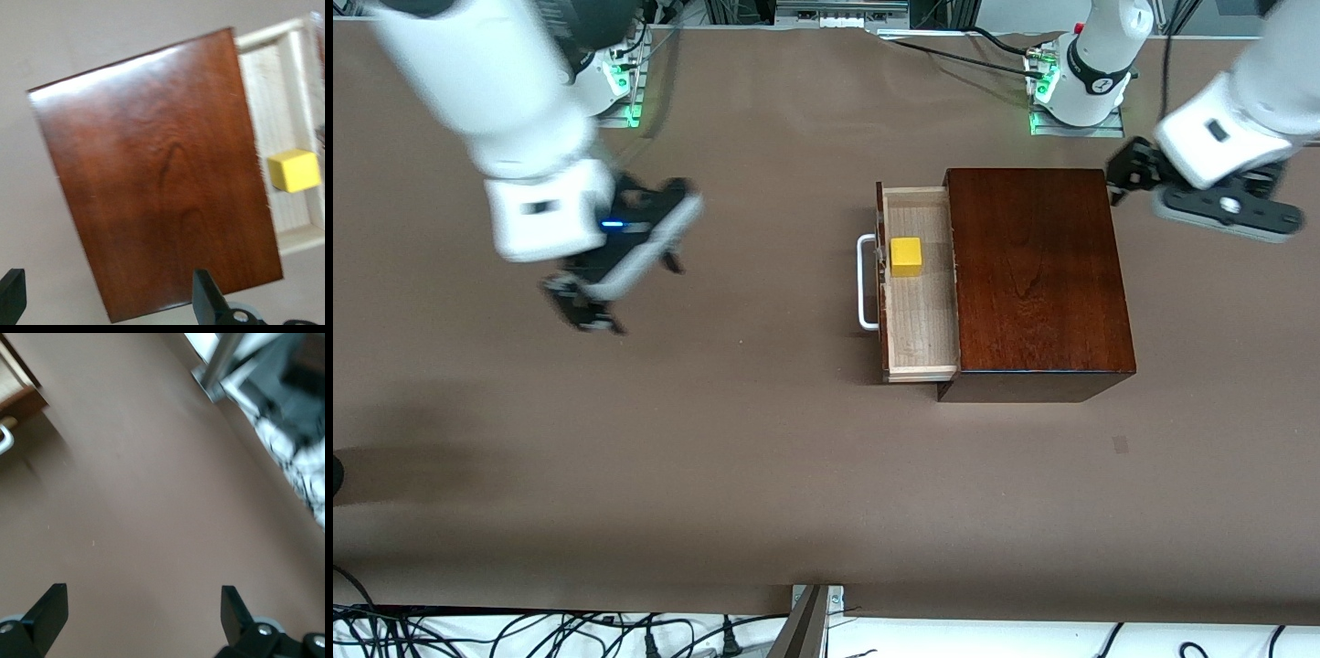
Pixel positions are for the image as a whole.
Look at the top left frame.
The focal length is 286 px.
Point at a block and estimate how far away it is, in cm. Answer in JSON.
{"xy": [293, 170], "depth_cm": 40.3}
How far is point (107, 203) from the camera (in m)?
0.372
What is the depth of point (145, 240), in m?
0.383
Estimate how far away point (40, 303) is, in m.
0.647
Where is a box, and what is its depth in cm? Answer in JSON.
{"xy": [162, 169], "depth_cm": 36.2}
